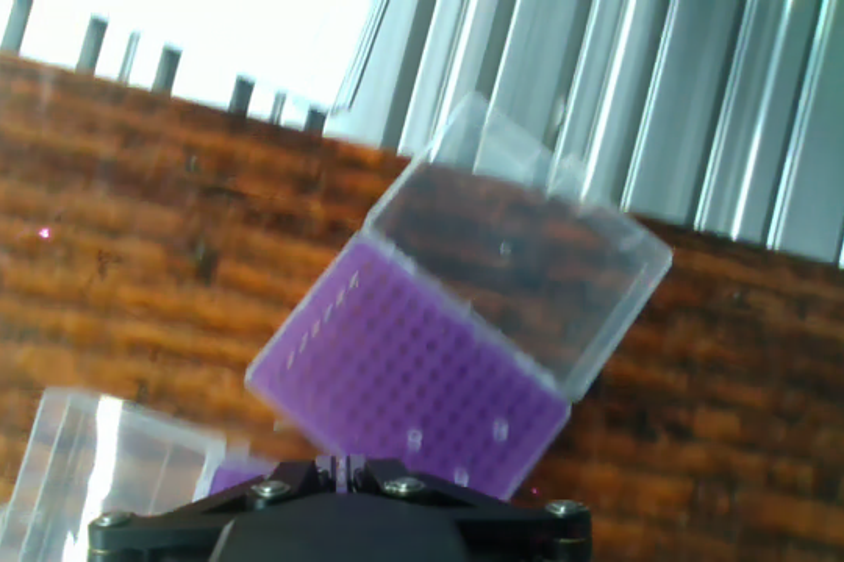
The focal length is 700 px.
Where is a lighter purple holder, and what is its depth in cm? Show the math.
Pixel: (382, 367)
Edges: (302, 302), (520, 480)
Span in pixels = sqrt((520 - 302)**2 + (480 - 302)**2) = 281 px
True span ~ 12.3 cm
Distance from the camera = focal length * true span / span in pixels = 700 * 12.3 / 281 = 30.6 cm
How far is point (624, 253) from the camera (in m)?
0.357
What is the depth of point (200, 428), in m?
0.352
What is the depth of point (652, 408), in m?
0.357
